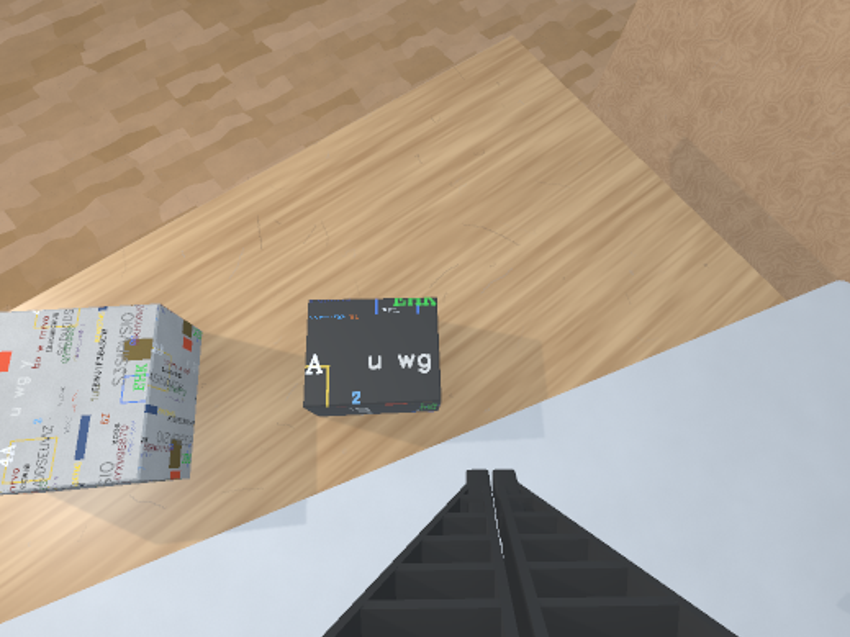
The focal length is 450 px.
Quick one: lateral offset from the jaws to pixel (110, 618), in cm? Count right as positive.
-16.1

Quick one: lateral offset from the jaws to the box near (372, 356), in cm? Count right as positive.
-4.9

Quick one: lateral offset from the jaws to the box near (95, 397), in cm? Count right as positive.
-15.9

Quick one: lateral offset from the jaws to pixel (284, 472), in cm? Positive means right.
-9.6

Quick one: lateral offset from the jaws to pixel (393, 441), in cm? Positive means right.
-4.2

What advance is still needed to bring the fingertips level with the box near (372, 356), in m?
0.077

